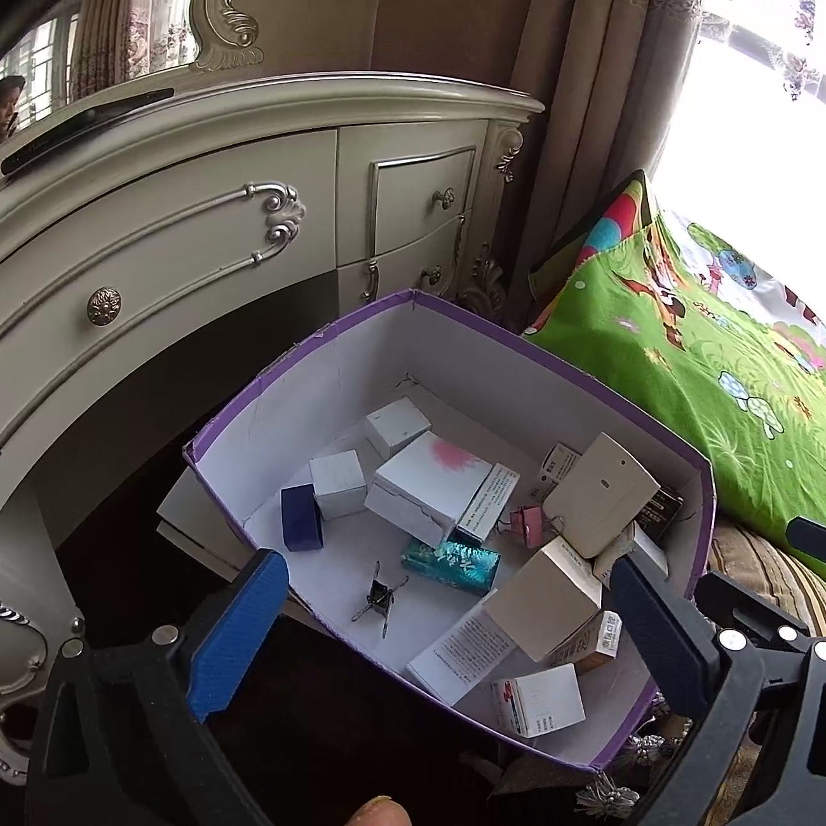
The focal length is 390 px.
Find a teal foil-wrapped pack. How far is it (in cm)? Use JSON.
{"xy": [450, 565], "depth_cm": 27.6}
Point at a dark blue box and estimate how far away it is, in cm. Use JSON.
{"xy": [302, 525], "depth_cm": 27.9}
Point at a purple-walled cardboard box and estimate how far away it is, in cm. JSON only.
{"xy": [705, 501], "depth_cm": 24.4}
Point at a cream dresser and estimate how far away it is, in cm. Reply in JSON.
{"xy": [199, 210], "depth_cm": 21.2}
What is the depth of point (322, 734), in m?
0.58
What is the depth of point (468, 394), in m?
0.38
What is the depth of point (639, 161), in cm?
43.1
